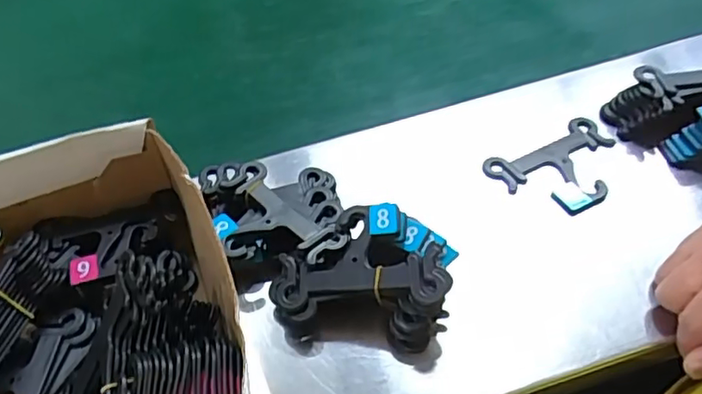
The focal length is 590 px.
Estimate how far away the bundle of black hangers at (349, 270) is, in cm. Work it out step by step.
Opposite edges: (270, 284), (452, 283)
Physical size ~ 11.9 cm
Apparent size = sqrt((452 - 270)**2 + (284 - 283)**2) = 182 px
Distance from the camera = focal length * physical size / apparent size = 590 * 11.9 / 182 = 38.6 cm
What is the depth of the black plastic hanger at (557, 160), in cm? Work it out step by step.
Opposite edges: (507, 190), (616, 141)
Physical size ~ 9.1 cm
Apparent size = sqrt((616 - 507)**2 + (190 - 141)**2) = 120 px
Distance from the camera = focal length * physical size / apparent size = 590 * 9.1 / 120 = 44.7 cm
